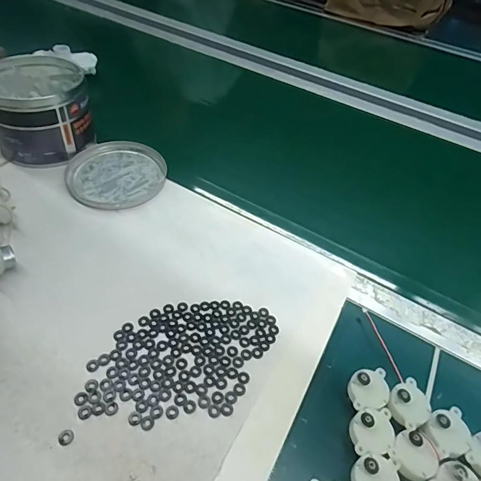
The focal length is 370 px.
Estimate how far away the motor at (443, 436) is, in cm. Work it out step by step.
Edge pixels: (436, 410), (459, 457)
Actual span: about 4.3 cm
Apparent span = sqrt((459 - 436)^2 + (457 - 410)^2) = 52 px
Depth = focal length * actual span / apparent span = 370 * 4.3 / 52 = 30.6 cm
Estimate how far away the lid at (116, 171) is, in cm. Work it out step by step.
Edge pixels: (64, 176), (166, 176)
Actual span: about 14.1 cm
Apparent span = 166 - 64 = 102 px
Depth = focal length * actual span / apparent span = 370 * 14.1 / 102 = 51.1 cm
